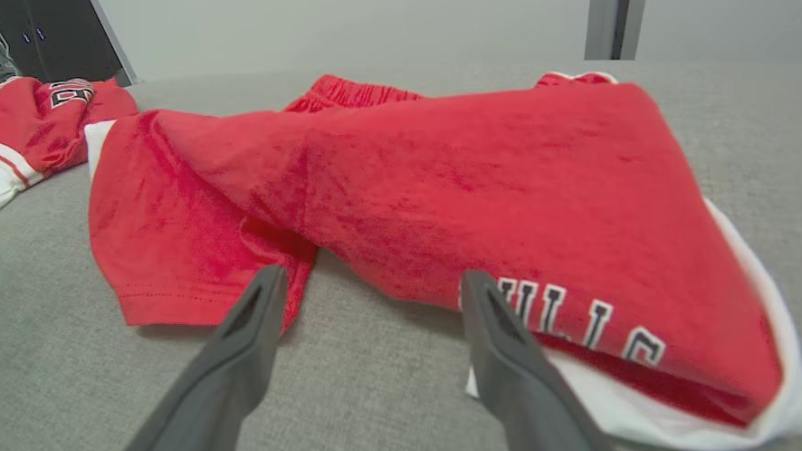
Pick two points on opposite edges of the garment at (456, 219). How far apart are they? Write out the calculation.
Real size ≈ 31.4 cm
Edges: (88, 133), (778, 294)
Apparent size = √((778 - 88)² + (294 - 133)²) = 709 px
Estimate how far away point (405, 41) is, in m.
0.702
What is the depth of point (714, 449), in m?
0.118
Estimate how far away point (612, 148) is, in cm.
13.8
